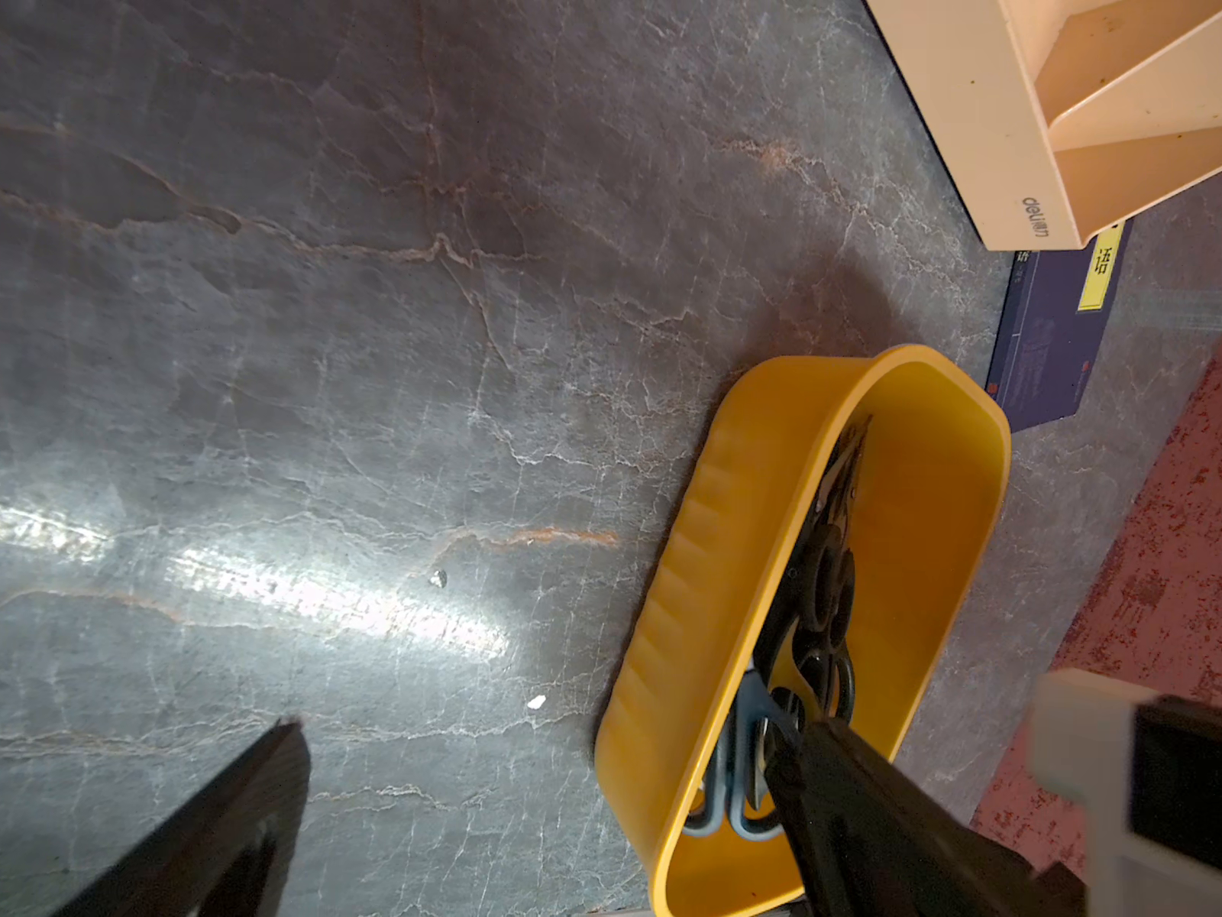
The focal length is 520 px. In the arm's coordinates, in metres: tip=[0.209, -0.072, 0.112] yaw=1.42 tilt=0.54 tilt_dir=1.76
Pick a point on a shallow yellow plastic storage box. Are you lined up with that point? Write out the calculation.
Shallow yellow plastic storage box: pixel (934, 466)
Spot straight below the gripper: (411, 528)
Error right in the picture ~ 0.266 m
Error up in the picture ~ -0.011 m, ignoring height (the point only appears above the landing spot because of the viewpoint)
Picture right, in the arm's axes = (cos(yaw), sin(yaw)) = (cos(1.42), sin(1.42)) = (0.150, 0.989)
Picture up, in the arm's axes = (-sin(yaw), cos(yaw)) = (-0.989, 0.150)
Move = error right * picture right + error up * picture up = 0.266 * (0.150, 0.989) + (-0.011) * (-0.989, 0.150) = (0.051, 0.261) m
Target = tip + move = (0.209, -0.072) + (0.051, 0.261) = (0.260, 0.189) m
Length of the move = sqrt(0.051**2 + 0.261**2) = 0.266 m
Lined up (within 0.02 m)? 0.266 >= 0.02, so no
